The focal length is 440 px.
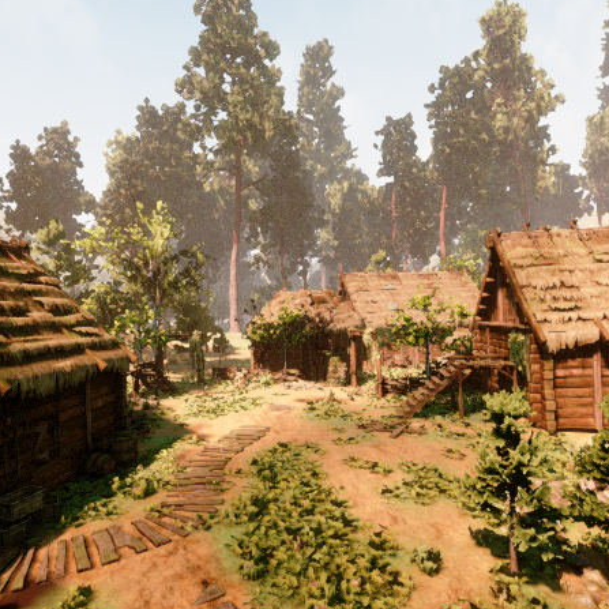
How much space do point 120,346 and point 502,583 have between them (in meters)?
13.5

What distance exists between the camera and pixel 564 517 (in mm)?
8754

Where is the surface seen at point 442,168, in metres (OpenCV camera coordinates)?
(23.85, -23.68, 78.57)

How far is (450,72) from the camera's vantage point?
7425cm

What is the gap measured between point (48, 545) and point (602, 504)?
11246 mm

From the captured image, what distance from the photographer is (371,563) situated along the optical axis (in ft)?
29.3

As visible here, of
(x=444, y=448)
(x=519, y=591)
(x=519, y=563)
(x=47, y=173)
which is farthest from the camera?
(x=47, y=173)

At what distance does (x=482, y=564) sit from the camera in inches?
360

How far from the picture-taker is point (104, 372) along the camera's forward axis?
48.5 ft

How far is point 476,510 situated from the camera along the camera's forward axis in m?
11.4

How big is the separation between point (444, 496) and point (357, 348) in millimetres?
22331

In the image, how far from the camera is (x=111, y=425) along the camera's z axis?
1506cm

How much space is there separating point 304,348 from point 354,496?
54.7ft

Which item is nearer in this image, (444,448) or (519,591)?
(519,591)

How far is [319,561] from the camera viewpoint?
8.96 metres

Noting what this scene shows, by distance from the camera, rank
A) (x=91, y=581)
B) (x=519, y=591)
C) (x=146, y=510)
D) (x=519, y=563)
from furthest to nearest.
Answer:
(x=146, y=510) → (x=519, y=563) → (x=519, y=591) → (x=91, y=581)

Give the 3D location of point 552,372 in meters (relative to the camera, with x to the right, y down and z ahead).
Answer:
(8.99, 2.52, 16.35)

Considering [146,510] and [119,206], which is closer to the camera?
[146,510]

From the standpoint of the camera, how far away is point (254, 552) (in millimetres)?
8607

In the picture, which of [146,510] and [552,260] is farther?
[552,260]

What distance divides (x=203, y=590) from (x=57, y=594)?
8.37ft

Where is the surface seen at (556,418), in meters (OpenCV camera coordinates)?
(9.30, 4.28, 16.57)

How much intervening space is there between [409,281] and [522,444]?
3256cm
